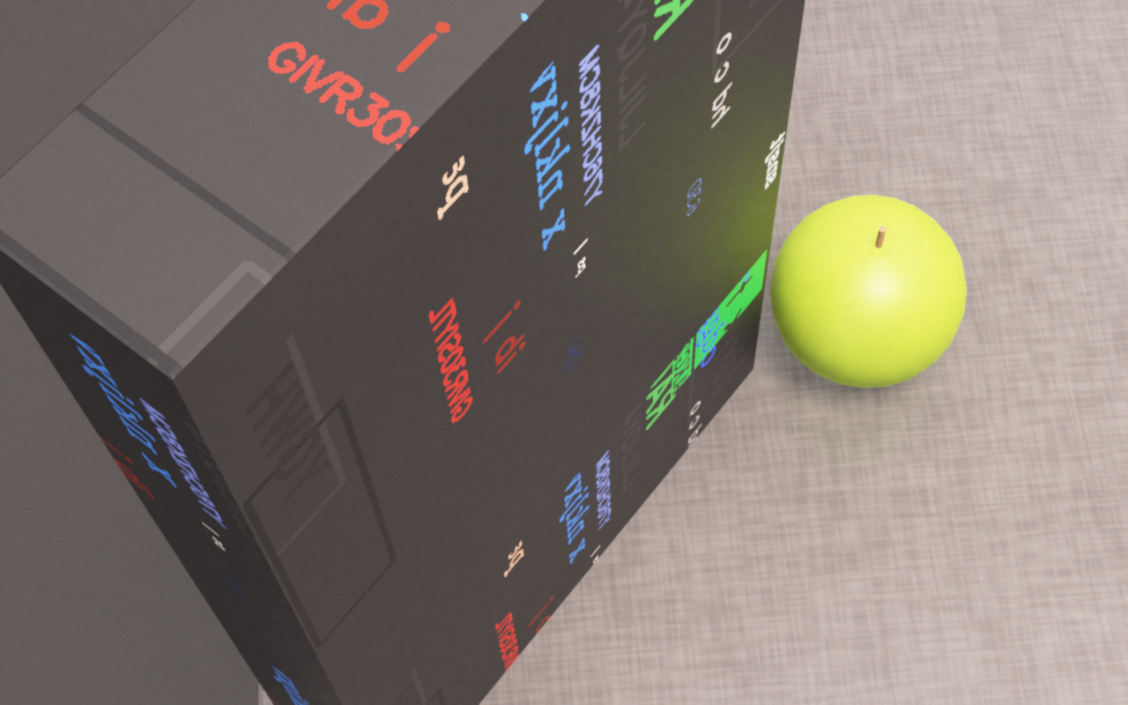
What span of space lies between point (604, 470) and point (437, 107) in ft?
0.781

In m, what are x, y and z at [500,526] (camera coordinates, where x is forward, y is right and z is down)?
(0.465, -0.017, 0.047)

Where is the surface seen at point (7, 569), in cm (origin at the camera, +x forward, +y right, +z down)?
(133.0, -43.3, 16.9)

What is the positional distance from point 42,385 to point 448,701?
96.9 centimetres

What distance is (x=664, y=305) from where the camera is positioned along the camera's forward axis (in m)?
0.476

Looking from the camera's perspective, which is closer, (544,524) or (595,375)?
(595,375)

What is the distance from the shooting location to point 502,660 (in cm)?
54.8

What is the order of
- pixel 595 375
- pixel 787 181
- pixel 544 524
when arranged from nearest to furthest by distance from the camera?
pixel 595 375 < pixel 544 524 < pixel 787 181

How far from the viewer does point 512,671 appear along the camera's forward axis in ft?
1.837

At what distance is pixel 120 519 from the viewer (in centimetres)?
134.7

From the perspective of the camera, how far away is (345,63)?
30.3 cm

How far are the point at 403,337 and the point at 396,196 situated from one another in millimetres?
45

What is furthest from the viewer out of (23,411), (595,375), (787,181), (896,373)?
(23,411)

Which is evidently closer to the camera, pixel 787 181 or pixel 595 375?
pixel 595 375

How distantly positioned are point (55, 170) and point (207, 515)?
0.090 metres

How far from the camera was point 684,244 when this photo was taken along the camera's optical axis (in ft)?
1.508

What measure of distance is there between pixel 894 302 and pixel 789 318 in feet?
0.121

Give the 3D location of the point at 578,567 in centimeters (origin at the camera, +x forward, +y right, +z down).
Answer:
(56.1, 0.5, 7.1)

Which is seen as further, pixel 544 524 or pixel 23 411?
pixel 23 411

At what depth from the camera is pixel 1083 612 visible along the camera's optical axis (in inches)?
22.16

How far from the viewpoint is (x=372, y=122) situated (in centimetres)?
29.7

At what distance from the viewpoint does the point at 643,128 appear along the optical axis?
38.6 cm

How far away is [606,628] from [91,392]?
0.877 ft
